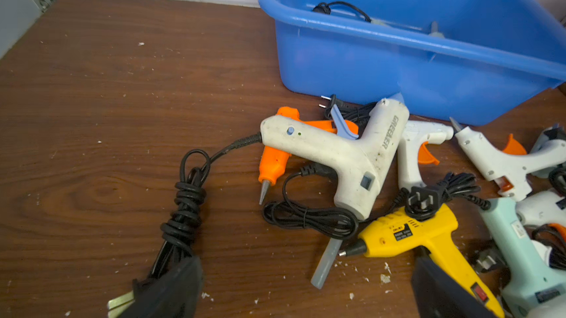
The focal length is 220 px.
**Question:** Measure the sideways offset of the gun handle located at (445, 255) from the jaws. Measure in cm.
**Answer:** Right by 13.9 cm.

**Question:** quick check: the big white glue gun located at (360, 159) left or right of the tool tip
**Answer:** Right.

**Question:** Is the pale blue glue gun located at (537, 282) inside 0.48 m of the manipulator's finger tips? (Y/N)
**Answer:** Y.

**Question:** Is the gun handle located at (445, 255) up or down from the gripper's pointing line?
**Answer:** Down.

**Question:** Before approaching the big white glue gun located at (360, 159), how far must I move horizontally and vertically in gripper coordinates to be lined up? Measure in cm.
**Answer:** Right by 6.0 cm, then down by 3.7 cm.

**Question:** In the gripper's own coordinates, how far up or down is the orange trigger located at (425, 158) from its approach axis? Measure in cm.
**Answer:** Down by 6.8 cm.

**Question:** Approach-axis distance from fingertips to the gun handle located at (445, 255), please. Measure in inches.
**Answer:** 3.1 in.

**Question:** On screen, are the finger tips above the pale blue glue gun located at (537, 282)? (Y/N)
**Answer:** Y.

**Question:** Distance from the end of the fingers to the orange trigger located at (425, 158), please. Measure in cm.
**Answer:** 25.4 cm.

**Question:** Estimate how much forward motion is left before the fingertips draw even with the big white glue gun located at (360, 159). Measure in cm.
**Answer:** 13.3 cm.

